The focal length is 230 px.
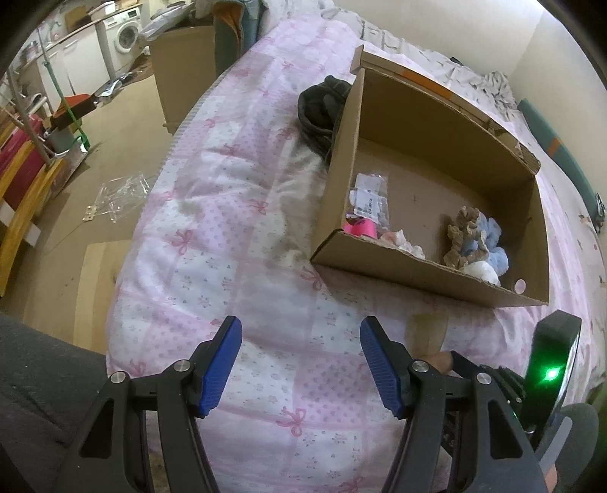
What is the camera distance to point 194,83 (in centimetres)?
56.8

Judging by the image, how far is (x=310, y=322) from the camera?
0.619 ft

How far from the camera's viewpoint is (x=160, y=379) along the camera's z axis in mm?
62

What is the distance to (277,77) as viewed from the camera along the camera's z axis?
31.0 cm

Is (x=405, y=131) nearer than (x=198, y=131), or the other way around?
(x=405, y=131)

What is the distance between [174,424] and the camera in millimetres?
45

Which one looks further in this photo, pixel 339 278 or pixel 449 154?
pixel 449 154

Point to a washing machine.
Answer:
(126,32)

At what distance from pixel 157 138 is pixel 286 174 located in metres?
1.103

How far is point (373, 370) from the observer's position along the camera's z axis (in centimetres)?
8.6

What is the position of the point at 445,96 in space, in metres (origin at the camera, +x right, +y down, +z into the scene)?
(0.257, -0.289, 0.281)

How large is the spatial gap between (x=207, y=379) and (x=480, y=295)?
0.234 meters

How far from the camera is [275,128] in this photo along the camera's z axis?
0.918 ft

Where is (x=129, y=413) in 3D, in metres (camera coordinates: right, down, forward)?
(-0.056, 0.051, 0.048)

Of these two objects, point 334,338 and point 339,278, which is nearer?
point 334,338

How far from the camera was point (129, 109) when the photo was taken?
1025 millimetres

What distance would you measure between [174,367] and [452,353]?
24.5cm

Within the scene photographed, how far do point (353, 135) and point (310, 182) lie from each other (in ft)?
0.377
